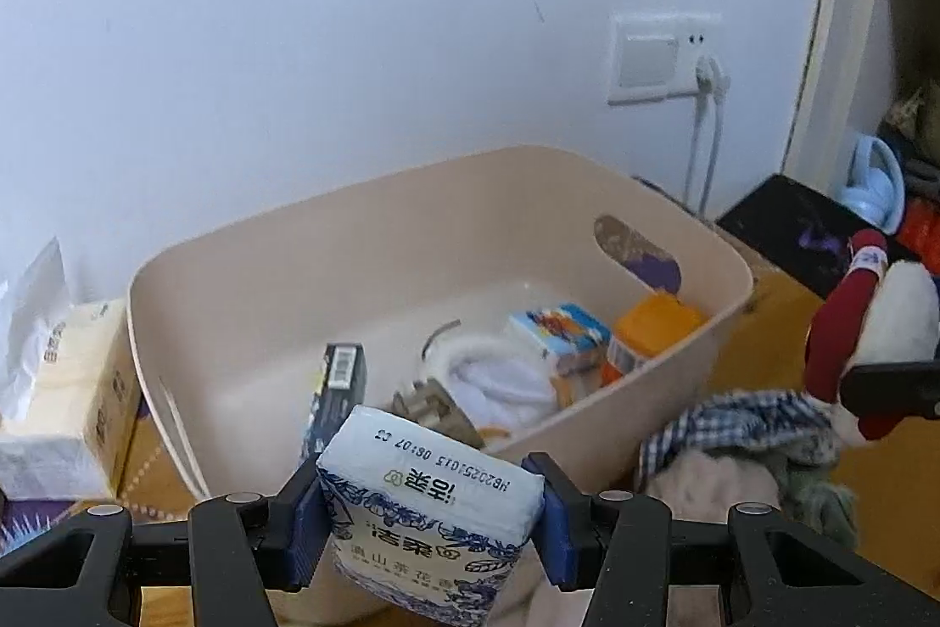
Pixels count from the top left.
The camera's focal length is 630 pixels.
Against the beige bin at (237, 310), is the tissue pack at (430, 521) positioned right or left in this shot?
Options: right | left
right
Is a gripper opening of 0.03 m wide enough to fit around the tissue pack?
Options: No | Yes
No
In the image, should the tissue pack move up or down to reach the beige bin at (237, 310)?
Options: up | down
up
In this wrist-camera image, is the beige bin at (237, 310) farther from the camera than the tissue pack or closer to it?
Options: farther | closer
farther
